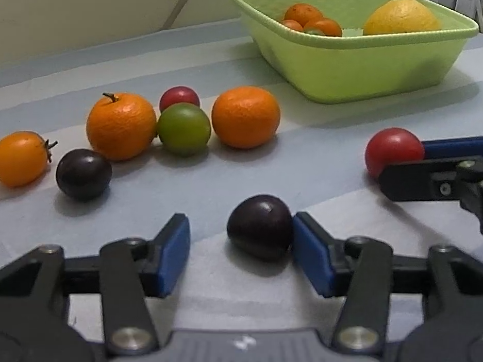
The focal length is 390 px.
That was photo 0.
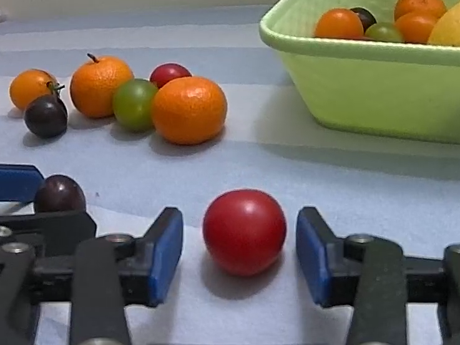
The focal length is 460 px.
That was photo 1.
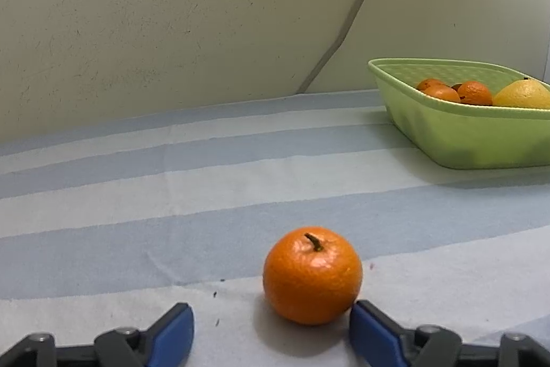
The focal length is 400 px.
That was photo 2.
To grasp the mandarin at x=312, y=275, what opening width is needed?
Probably around 4.1 centimeters.

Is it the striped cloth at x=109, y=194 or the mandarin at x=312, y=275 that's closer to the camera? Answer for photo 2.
The closer one is the mandarin.

